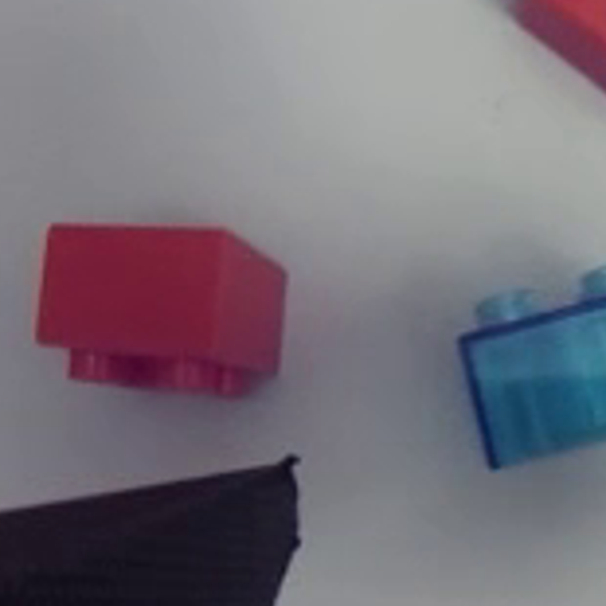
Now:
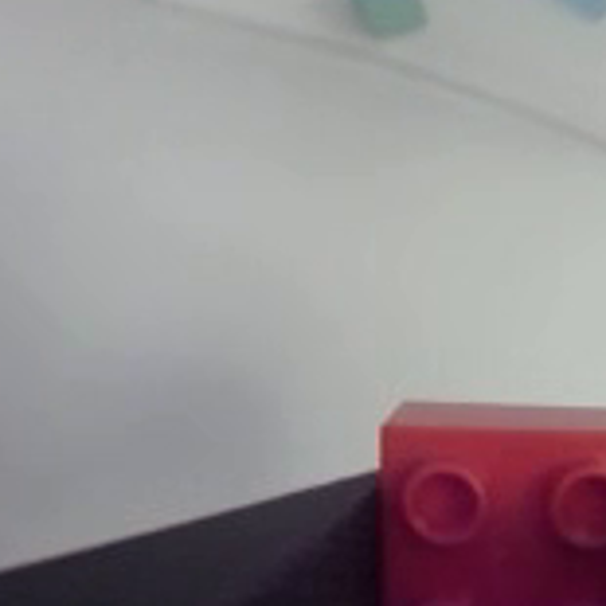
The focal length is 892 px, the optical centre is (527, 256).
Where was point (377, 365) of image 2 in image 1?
out of view
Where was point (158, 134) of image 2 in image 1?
out of view
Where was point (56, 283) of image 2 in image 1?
out of view
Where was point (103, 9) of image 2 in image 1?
out of view
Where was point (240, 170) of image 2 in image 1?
out of view
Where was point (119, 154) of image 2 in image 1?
out of view
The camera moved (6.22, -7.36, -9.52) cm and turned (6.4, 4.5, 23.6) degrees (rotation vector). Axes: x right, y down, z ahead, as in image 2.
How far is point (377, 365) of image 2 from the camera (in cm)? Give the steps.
Match in image 1: out of view, so can't triangulate
Depth by eye ≈ 26.5 cm
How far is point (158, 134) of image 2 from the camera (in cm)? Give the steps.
Match in image 1: out of view, so can't triangulate
Depth by eye ≈ 29.4 cm
